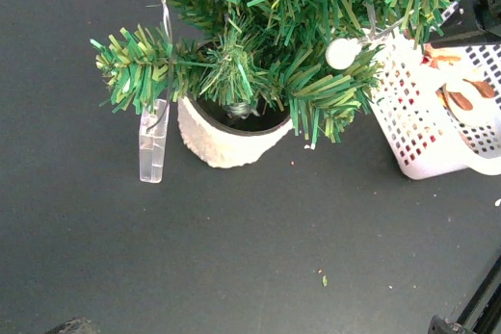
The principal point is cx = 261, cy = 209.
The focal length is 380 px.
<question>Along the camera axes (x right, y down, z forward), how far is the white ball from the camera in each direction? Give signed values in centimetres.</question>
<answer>(4.1, -8.1, 19.4)</answer>
